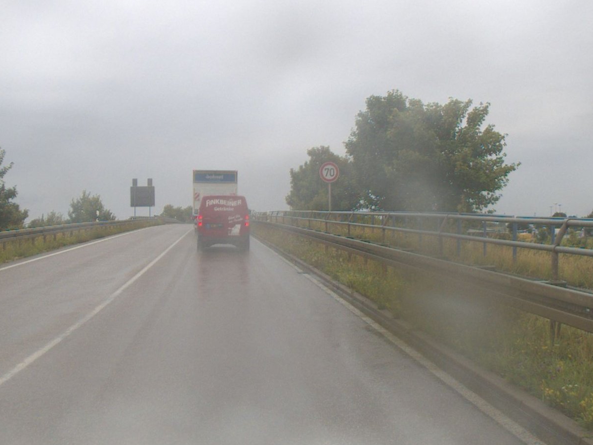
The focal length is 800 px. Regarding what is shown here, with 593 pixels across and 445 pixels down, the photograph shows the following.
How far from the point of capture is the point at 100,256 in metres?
24.2

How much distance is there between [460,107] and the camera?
109 ft

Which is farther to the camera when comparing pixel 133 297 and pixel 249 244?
pixel 249 244

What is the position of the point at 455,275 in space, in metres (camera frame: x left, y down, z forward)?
(-2.03, 0.64, 10.34)

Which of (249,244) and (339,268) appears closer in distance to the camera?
(339,268)

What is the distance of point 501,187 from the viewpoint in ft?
107

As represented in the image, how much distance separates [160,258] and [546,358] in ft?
57.0

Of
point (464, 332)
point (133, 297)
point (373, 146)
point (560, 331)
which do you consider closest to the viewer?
point (560, 331)

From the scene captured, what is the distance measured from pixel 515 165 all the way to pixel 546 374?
27.9m

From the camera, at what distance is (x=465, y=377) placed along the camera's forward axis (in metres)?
8.34

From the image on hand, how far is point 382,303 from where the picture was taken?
466 inches

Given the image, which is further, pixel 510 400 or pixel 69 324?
pixel 69 324

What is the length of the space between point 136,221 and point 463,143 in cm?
3450

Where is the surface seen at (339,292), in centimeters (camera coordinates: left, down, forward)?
(-77, 121, 1451)

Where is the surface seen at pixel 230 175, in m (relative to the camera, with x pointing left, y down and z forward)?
(3.75, -2.52, 44.87)

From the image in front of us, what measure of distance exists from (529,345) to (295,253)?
1716cm

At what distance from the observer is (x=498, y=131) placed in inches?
1305

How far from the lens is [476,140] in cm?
3287

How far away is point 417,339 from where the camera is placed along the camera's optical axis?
31.7 ft

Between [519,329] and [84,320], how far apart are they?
5630 millimetres

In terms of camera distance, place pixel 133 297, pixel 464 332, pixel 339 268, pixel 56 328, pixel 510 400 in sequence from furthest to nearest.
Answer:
pixel 339 268 → pixel 133 297 → pixel 56 328 → pixel 464 332 → pixel 510 400

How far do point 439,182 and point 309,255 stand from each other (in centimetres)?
1287

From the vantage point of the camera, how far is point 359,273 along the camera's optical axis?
14993 mm
